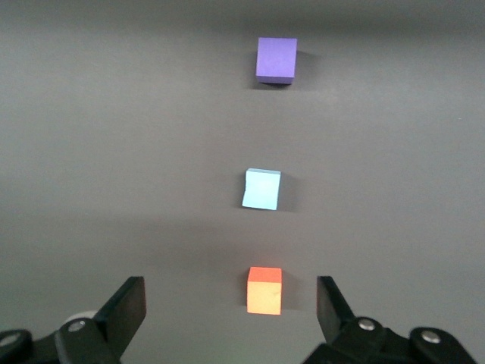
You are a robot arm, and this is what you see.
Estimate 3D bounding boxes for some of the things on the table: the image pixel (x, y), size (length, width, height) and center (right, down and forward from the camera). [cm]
- purple cube: [276, 60], [6.5, 6.1, 6.1], [5.7, -19.9, 49.6] cm
- orange cube: [264, 284], [6.8, 6.1, 6.2], [4.2, 20.1, 55.5] cm

